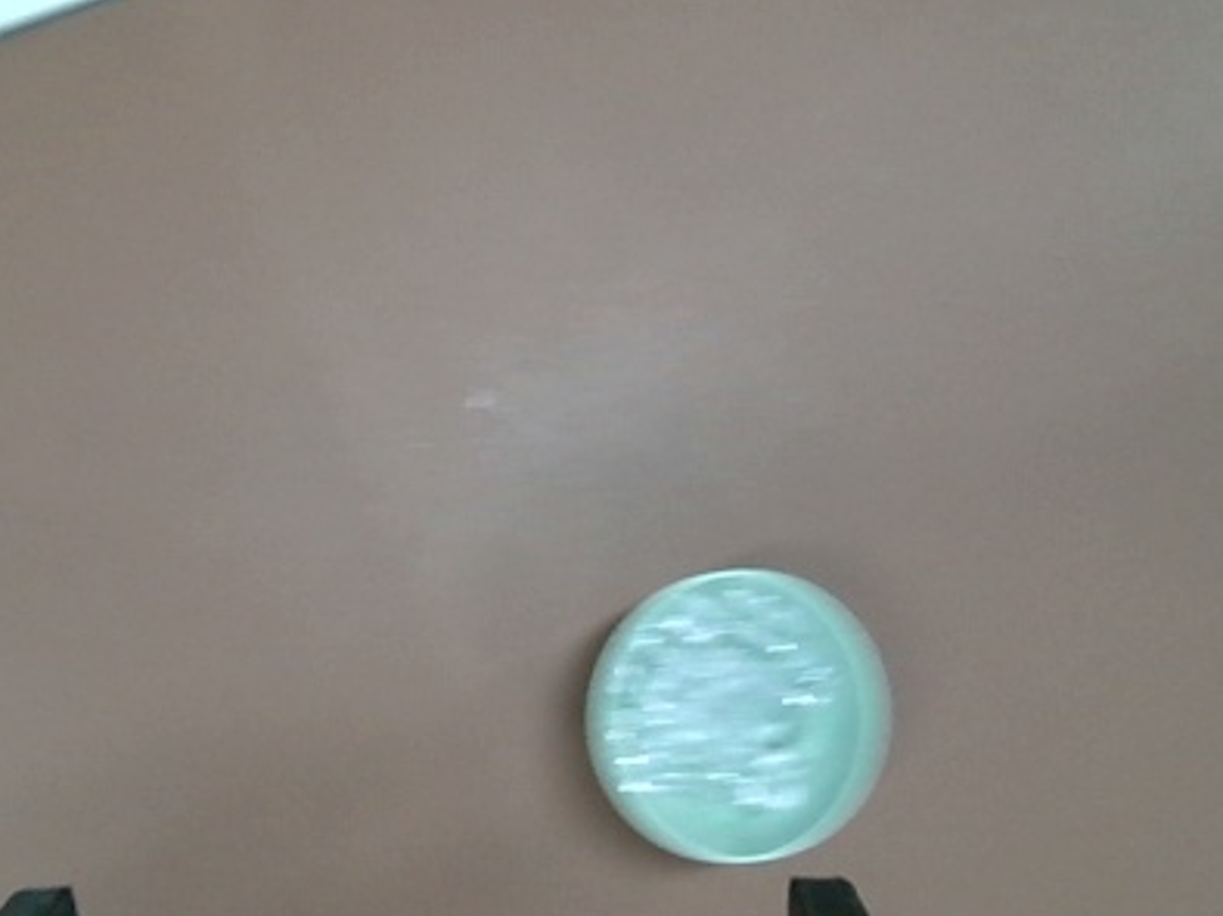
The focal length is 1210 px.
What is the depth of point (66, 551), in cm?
58.0
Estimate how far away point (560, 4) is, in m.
0.632
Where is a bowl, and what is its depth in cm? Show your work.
Pixel: (734, 712)
Edge pixels: (738, 569), (738, 864)
Apparent span = 864 - 569 = 295 px
Actual span ≈ 13.8 cm
Depth = focal length × actual span / apparent span = 1210 × 13.8 / 295 = 56.6 cm
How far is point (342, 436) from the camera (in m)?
0.600
